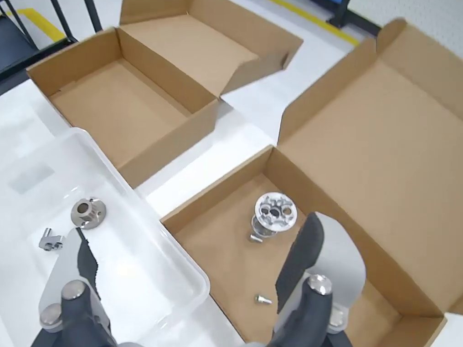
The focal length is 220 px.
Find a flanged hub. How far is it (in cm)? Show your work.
Location: (87, 212)
Opposite edges: (77, 201), (99, 224)
Size in pixels = √((99 − 77)² + (224 − 201)²) = 32 px
Actual size ≈ 4.9 cm
Depth = focal length × actual size / size in pixels = 220 × 4.9 / 32 = 33.7 cm
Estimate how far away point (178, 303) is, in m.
0.308
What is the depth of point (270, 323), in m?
0.291
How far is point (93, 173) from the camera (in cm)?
38.2
